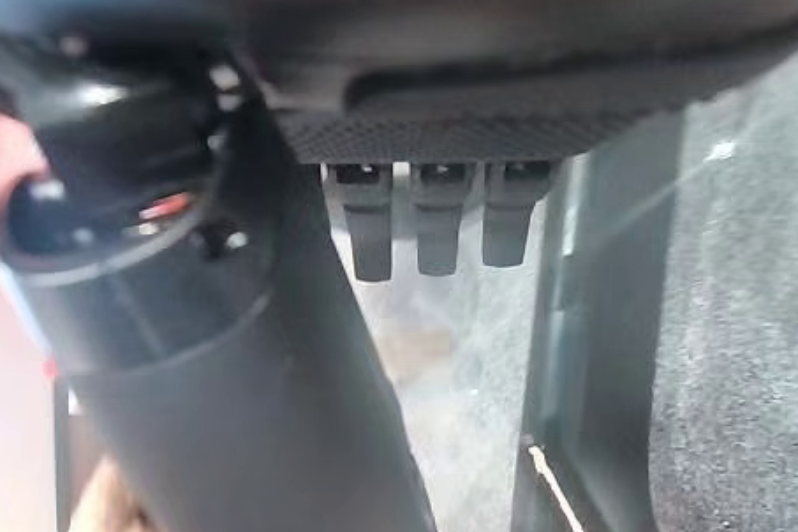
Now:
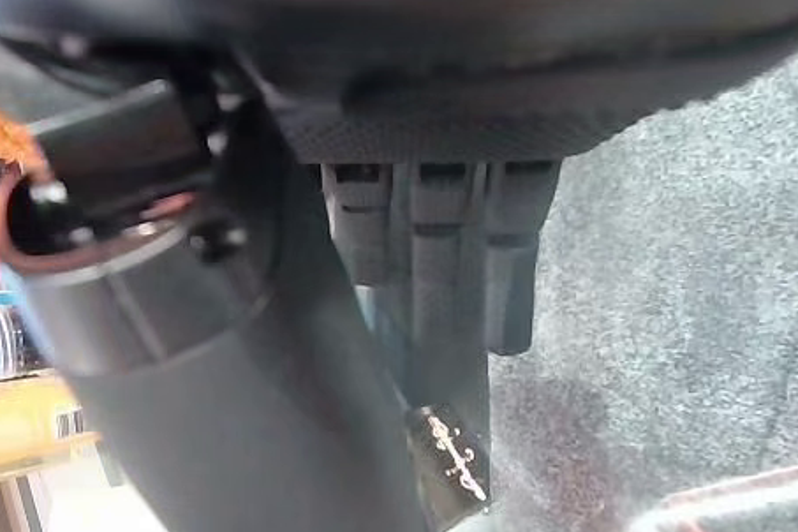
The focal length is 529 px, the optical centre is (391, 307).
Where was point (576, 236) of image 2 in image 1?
[734, 248]
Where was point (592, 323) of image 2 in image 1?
[744, 333]
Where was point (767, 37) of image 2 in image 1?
on the gripper
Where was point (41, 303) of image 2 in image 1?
on the gripper
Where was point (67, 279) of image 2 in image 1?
on the gripper
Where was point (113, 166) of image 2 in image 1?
on the gripper
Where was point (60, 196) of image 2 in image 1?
on the gripper
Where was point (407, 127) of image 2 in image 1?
on the gripper
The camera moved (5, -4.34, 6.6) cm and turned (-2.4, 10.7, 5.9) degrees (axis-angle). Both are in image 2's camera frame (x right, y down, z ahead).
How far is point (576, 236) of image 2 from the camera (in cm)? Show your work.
Same point in image 1: (734, 248)
Lens distortion: small
With the camera's turn undone = (734, 248) rotated by (2.4, -10.7, -5.9) degrees = (601, 205)
Shift in y = 205 - 236 = -31 px
Pixels from centre = 205 - 307 = -102 px
Depth = (focal length * move down - pixels from centre * move ahead) / shift = (529 * (-4.34) - (-102) * 6.6) / (-31) = (-2295.86 - (-673.2)) / (-31) = -1622.66 / (-31) = 52.3 cm
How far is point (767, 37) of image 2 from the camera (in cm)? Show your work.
Same point in image 1: it moves with the camera, so can't triangulate
Depth by eye ~ 5.2 cm
